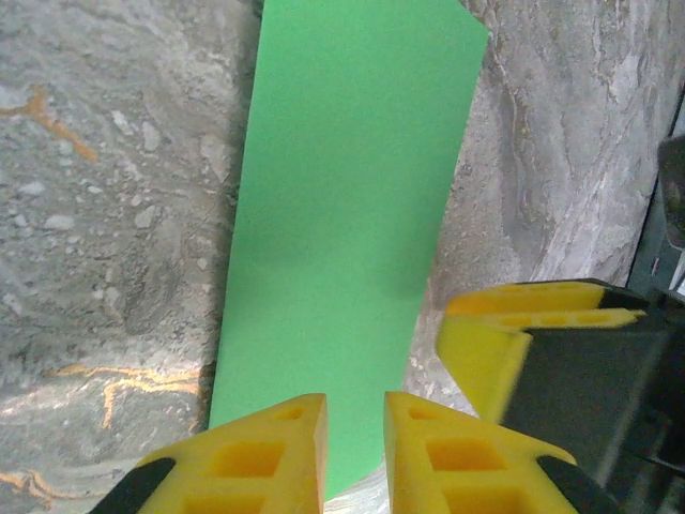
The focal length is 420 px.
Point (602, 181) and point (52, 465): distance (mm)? approx 346 millimetres
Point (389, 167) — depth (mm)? It's roughly 139 millimetres from the lens.
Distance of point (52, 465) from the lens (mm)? About 93 millimetres from the camera.
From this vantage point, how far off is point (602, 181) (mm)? That's 306 millimetres.
